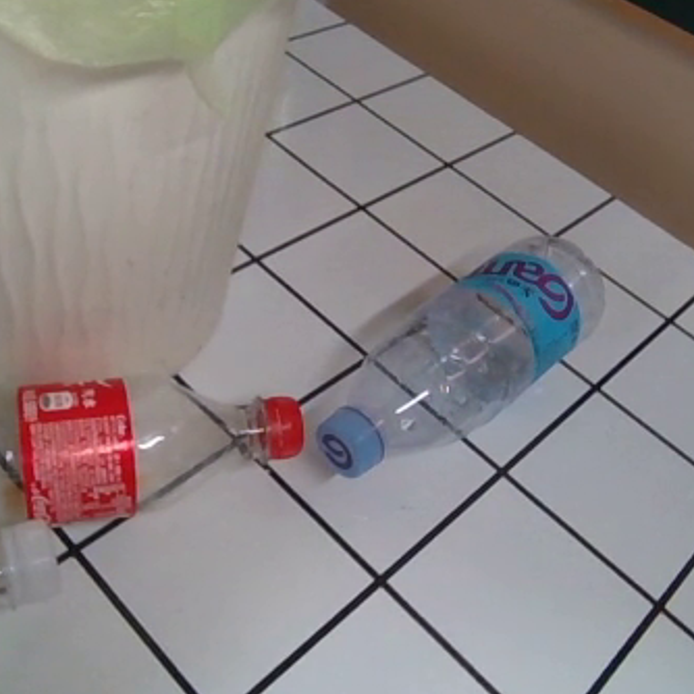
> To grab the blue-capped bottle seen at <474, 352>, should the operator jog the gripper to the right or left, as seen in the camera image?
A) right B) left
A
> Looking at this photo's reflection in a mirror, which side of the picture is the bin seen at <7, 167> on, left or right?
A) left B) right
B
